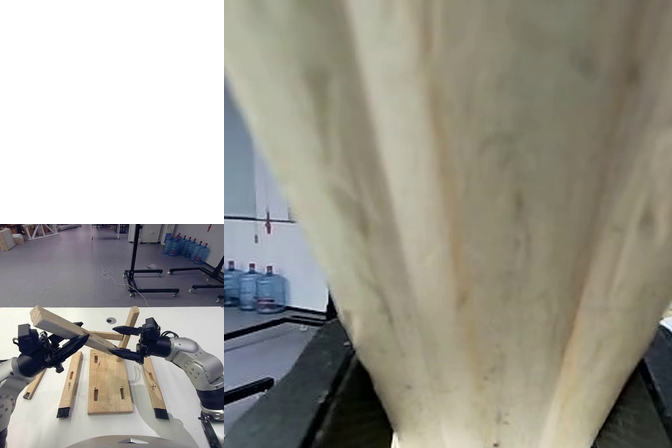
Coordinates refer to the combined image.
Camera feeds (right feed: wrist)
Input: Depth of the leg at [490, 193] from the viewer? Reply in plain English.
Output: The distance from the camera to the leg at [490, 193] is 0.044 metres.
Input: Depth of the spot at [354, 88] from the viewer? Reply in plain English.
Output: The distance from the camera to the spot at [354, 88] is 0.042 metres.
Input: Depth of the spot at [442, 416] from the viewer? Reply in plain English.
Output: The distance from the camera to the spot at [442, 416] is 0.066 metres.
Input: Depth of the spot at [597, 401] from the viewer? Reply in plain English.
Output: The distance from the camera to the spot at [597, 401] is 0.061 metres.
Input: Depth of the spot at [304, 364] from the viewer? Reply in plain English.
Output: The distance from the camera to the spot at [304, 364] is 0.066 metres.
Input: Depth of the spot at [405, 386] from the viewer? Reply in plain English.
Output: The distance from the camera to the spot at [405, 386] is 0.064 metres.
